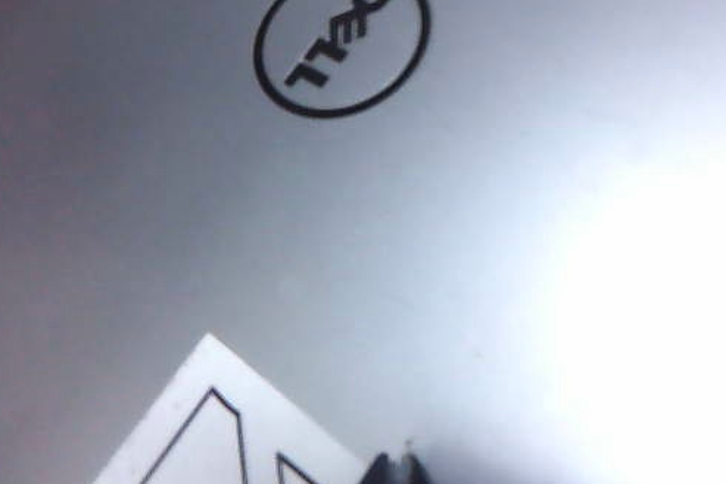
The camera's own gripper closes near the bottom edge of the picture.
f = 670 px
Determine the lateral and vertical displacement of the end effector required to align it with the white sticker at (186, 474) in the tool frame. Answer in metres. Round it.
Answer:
0.04 metres left / 0.02 metres down
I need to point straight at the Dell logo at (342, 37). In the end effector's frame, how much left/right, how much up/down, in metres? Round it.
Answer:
0.02 metres left / 0.04 metres up
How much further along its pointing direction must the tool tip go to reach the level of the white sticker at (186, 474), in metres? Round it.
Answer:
approximately 0.02 metres
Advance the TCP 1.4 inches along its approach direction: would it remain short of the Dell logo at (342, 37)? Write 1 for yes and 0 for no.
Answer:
1
